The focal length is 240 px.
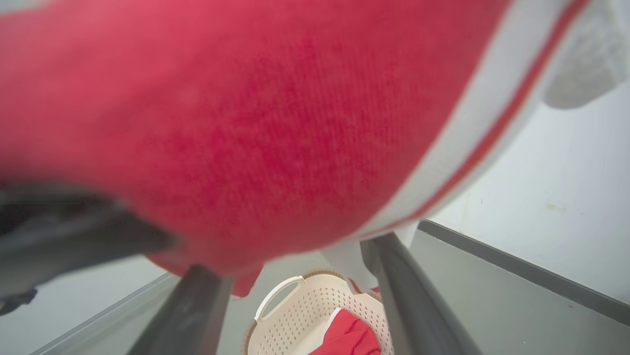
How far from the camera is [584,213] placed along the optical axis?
1.377 feet

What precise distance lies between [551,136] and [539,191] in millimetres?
111

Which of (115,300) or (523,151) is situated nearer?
(523,151)

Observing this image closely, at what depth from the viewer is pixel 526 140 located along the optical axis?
0.444m

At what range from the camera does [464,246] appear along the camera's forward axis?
2.139 ft

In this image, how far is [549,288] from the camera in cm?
52.3

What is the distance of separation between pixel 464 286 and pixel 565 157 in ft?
1.157

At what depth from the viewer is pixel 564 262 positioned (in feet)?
1.568

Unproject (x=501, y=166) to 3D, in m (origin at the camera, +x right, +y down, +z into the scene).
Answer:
(0.389, -0.064, 0.499)

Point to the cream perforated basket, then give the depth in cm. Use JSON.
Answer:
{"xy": [295, 315], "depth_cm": 45.9}

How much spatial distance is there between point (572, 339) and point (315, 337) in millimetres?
512

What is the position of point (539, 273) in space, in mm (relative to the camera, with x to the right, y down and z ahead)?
(507, 176, 529)

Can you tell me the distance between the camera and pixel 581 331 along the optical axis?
0.452 meters

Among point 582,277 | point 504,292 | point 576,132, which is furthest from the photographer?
point 504,292

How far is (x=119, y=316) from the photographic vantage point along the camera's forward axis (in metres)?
0.595

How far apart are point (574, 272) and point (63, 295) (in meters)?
1.127

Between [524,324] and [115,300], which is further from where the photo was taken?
[115,300]

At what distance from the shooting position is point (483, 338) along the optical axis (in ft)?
1.595
